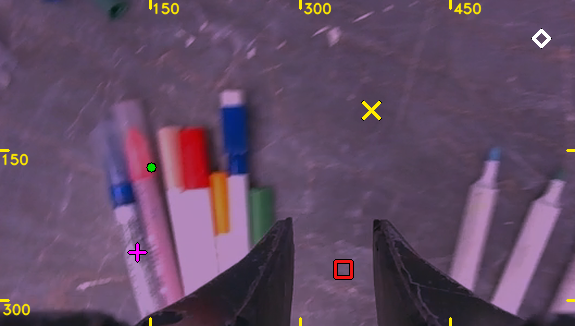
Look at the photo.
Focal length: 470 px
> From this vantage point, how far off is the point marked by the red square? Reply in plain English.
Estimated at 24.1 centimetres.
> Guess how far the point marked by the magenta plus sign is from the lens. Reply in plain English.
Close to 24.2 centimetres.
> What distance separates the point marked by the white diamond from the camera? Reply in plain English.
The depth is 22.4 centimetres.
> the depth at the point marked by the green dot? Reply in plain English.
Around 24.3 centimetres.
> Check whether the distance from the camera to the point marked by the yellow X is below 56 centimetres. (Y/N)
Y
